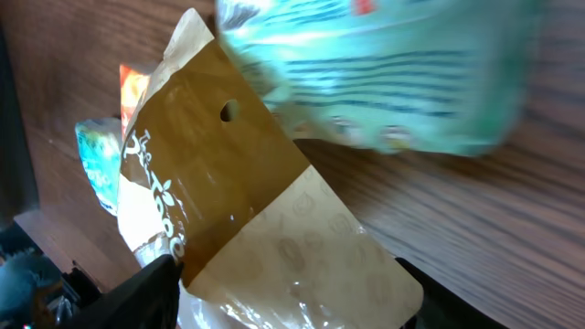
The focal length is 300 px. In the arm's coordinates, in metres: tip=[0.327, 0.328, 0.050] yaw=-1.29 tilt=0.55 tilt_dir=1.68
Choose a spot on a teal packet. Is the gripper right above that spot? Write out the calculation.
Teal packet: pixel (98, 132)
Spot straight below the gripper: (289, 272)
Gap right in the image ≈ -0.165 m
Gap up in the image ≈ 0.020 m
Image right, in the arm's axes = (cos(yaw), sin(yaw)) = (cos(-1.29), sin(-1.29)) = (0.277, -0.961)
Image up, in the arm's axes = (-sin(yaw), cos(yaw)) = (0.961, 0.277)
Move = gap right * image right + gap up * image up = -0.165 * (0.277, -0.961) + 0.020 * (0.961, 0.277) = (-0.026, 0.164) m
New position = tip + move = (0.327, 0.328) + (-0.026, 0.164) = (0.301, 0.492) m
Length of the move = sqrt((-0.026)^2 + 0.164^2) = 0.166 m
Lined up (within 0.02 m)? 0.166 >= 0.02, so no
